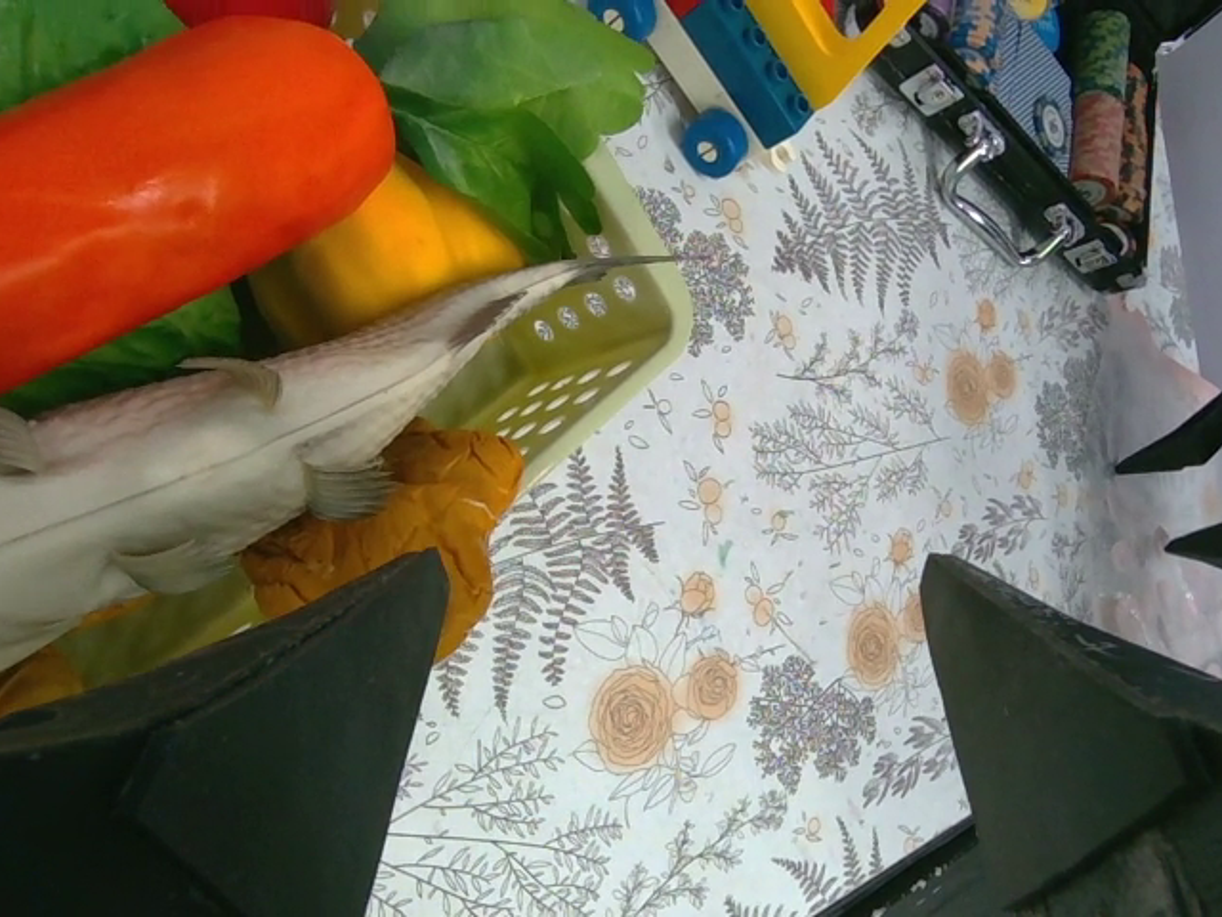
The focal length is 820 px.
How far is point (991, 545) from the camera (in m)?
0.488
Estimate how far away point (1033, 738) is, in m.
0.100
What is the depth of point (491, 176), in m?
0.224
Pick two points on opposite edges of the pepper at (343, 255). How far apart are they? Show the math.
Actual span: about 6.5 cm
Edges: (253, 290), (474, 206)
Span in pixels = sqrt((474 - 253)^2 + (290 - 206)^2) = 236 px
